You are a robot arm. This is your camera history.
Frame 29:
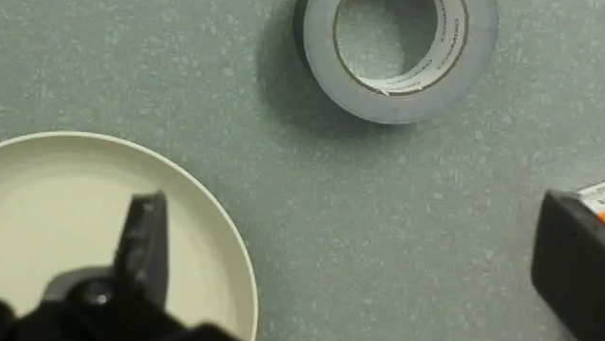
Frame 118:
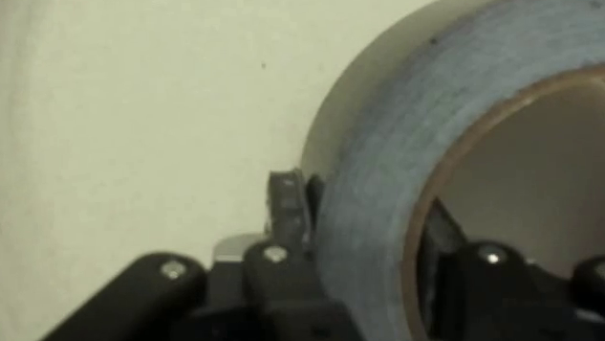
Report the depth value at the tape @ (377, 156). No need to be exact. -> ~141 millimeters
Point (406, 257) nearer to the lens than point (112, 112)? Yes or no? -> yes
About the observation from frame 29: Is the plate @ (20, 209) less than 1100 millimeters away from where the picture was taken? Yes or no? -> yes
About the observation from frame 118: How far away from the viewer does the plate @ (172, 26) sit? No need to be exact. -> ~199 millimeters
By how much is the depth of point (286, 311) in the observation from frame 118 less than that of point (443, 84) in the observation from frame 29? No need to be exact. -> 347 millimeters
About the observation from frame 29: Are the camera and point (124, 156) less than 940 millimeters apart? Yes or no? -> yes
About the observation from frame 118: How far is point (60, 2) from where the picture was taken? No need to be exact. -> ~193 millimeters
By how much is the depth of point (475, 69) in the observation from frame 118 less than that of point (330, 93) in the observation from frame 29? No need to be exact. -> 309 millimeters
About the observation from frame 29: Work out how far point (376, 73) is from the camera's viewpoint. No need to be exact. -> ~492 millimeters
